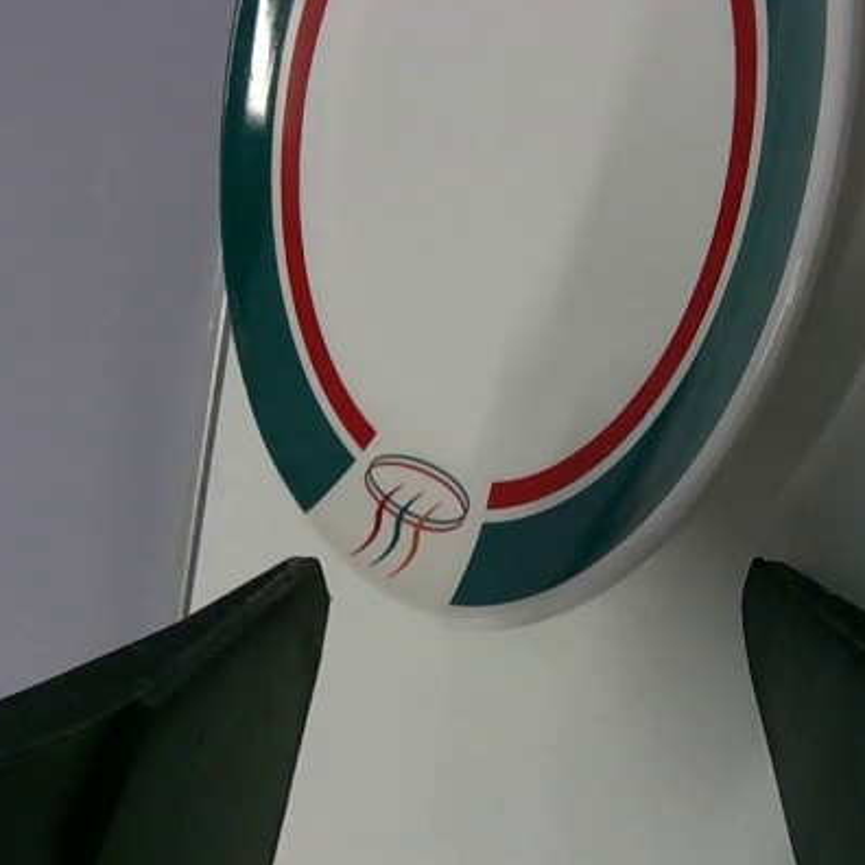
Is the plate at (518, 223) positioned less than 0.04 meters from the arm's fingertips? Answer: no
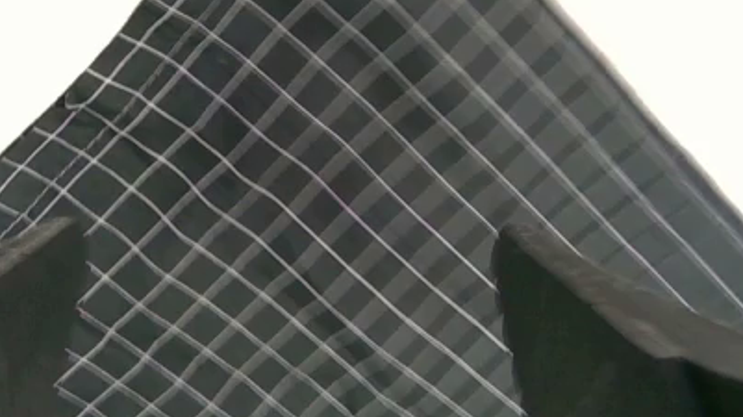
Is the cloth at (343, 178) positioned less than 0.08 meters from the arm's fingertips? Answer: no
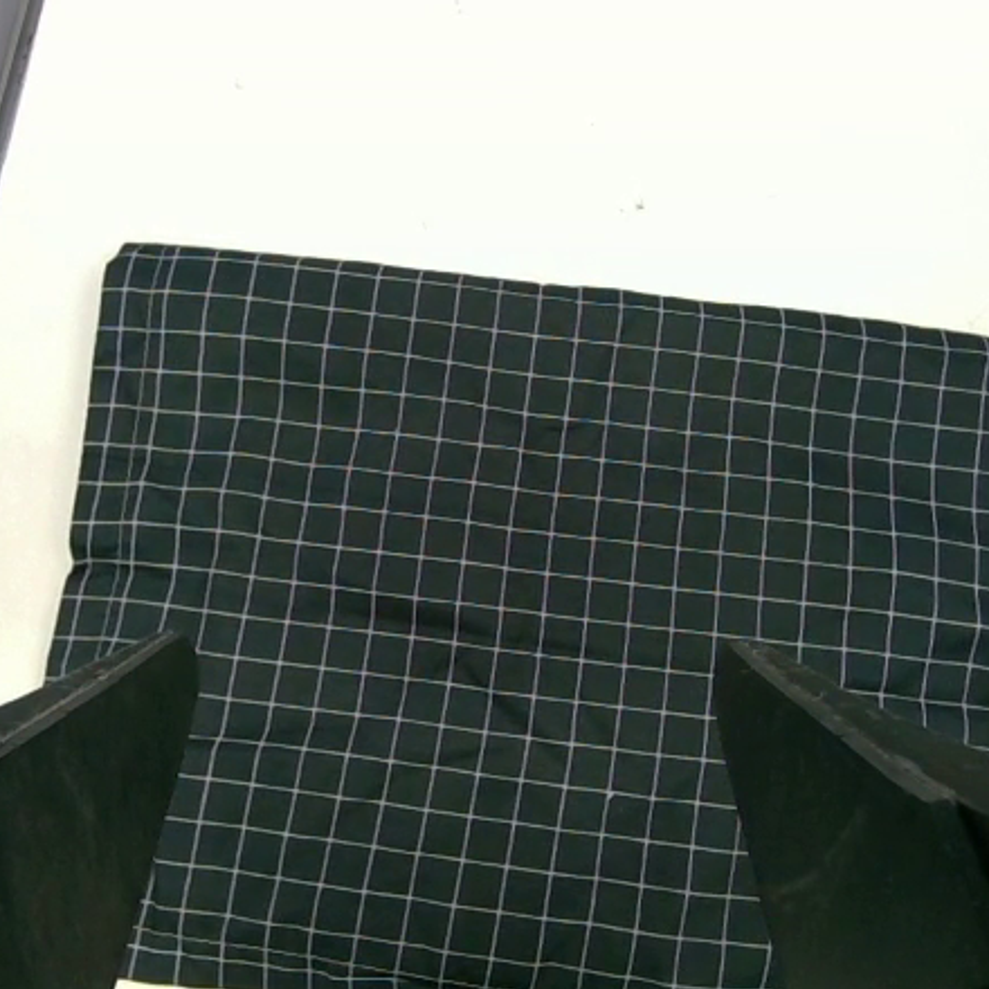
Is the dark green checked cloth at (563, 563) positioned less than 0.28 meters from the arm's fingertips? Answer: yes
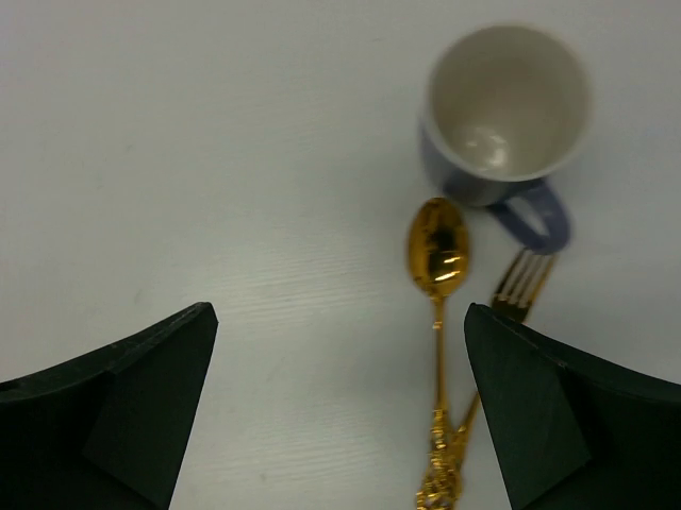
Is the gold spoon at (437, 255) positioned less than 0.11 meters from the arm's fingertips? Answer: no
